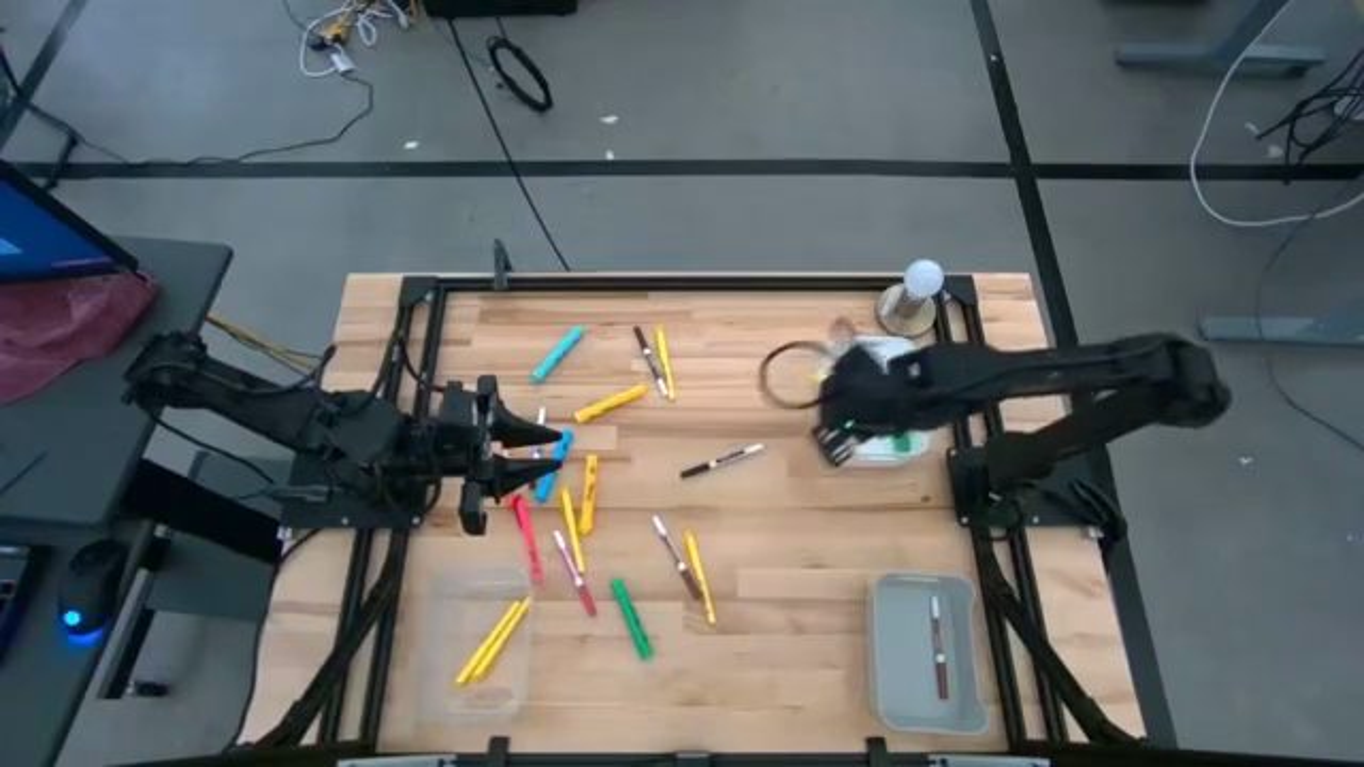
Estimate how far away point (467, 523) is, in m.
0.664
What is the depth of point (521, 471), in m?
0.708
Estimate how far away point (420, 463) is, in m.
0.700
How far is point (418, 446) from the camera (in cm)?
69.6
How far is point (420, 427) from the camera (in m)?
0.714
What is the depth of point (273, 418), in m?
0.704
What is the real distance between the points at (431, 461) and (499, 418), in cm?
8.2
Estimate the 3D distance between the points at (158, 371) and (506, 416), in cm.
36.5
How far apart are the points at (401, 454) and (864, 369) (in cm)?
52.9
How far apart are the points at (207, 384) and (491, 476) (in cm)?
32.5
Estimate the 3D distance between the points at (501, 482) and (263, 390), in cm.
27.1
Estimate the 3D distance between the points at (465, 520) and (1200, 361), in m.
0.755
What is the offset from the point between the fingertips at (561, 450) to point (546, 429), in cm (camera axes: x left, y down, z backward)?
1.7, -2.3, -0.6
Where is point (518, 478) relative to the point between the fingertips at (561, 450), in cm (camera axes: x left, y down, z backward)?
4.2, 2.8, 1.9
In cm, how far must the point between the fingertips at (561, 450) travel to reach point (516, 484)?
5.9
